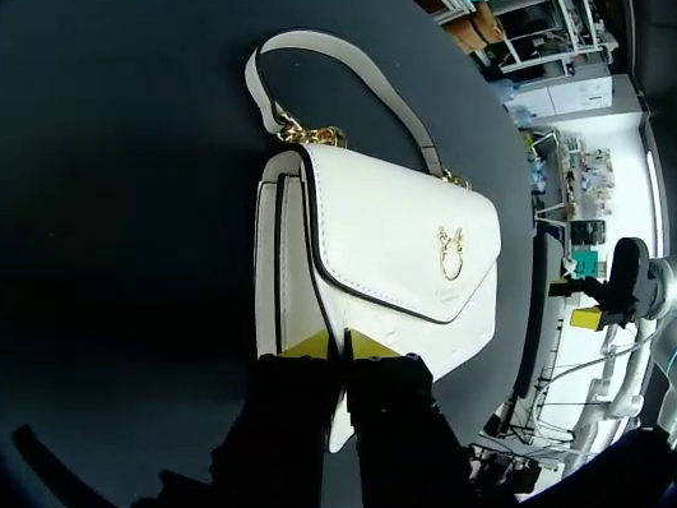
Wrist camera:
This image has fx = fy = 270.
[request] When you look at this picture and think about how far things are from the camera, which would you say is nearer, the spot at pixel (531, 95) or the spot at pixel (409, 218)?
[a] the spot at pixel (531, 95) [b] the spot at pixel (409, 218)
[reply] b
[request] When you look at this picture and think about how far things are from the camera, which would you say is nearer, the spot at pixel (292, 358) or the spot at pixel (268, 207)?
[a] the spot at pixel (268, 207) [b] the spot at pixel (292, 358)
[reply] b
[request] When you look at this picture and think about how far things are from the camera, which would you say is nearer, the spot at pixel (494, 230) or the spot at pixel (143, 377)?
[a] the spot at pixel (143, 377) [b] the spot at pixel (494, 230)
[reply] a
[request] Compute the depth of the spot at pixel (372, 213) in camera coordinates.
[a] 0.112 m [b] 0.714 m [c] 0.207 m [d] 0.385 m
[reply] a
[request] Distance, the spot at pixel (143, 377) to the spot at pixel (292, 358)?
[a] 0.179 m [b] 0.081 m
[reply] b
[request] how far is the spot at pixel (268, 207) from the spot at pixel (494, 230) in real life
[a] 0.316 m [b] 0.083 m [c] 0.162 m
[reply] c
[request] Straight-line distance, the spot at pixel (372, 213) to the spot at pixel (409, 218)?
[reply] 0.024 m.
